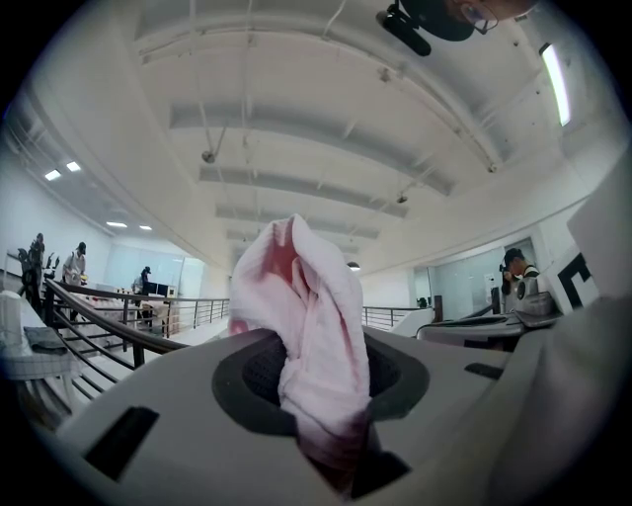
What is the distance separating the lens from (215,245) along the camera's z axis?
14.264 feet

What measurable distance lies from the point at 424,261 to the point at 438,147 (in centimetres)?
281.5

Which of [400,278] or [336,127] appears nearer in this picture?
[336,127]

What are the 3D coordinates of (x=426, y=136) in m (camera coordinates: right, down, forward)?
(1.795, -1.880, 1.789)

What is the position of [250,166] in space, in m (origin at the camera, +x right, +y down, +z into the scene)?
(-1.397, -1.723, 2.689)

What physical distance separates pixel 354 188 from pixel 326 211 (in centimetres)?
120.3

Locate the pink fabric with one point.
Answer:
[316, 327]

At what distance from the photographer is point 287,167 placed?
111.14 inches

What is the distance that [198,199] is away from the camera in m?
2.984

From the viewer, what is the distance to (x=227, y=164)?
2.606 meters

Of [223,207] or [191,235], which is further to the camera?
[223,207]

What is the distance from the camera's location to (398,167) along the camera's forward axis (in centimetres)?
236.2

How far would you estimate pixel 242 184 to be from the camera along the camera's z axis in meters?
2.956

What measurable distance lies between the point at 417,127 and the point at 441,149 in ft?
2.393

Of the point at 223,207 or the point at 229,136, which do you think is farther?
the point at 223,207

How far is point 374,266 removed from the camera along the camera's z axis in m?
5.279

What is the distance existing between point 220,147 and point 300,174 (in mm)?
1697

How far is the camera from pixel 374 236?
5.325 meters
